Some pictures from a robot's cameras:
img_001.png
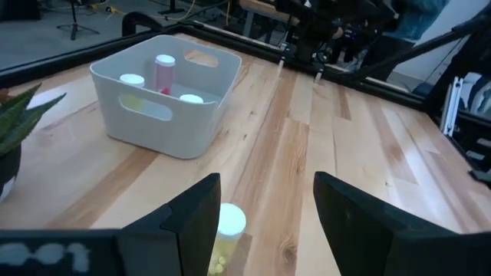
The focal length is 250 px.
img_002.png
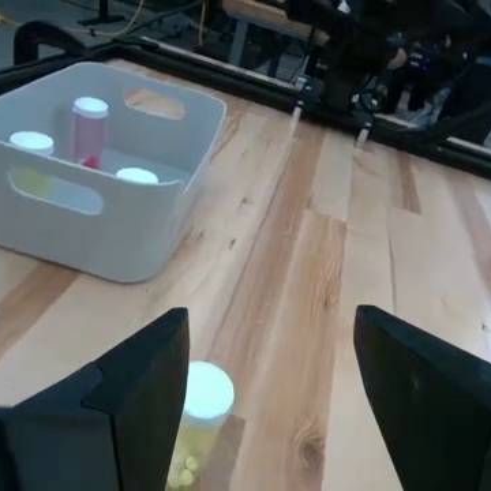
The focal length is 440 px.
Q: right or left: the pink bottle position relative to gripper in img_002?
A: left
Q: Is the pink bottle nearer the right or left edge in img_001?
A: left
